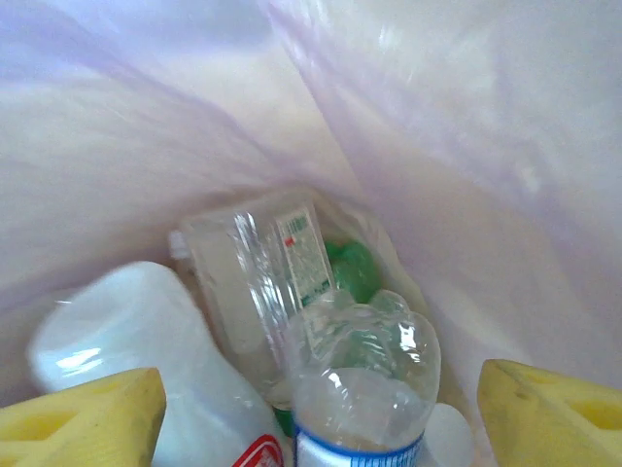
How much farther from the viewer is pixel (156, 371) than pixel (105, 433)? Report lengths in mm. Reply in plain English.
The range offset of pixel (156, 371) beyond pixel (105, 433) is 21 mm.
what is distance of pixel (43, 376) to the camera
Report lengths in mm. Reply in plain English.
Relative to the camera, pixel (43, 376) sits at a depth of 126 mm.
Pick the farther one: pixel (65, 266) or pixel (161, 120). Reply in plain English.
Out of pixel (65, 266) and pixel (161, 120), the one further from the camera is pixel (65, 266).
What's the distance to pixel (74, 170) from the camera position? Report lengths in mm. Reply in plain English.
Pixel (74, 170) lies at roughly 149 mm from the camera.
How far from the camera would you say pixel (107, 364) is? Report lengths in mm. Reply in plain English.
The z-distance from the camera to pixel (107, 364) is 128 mm.
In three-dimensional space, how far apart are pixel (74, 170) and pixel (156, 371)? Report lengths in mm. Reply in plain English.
Measured in 3D, the distance from pixel (74, 170) to pixel (156, 371) is 100 mm.
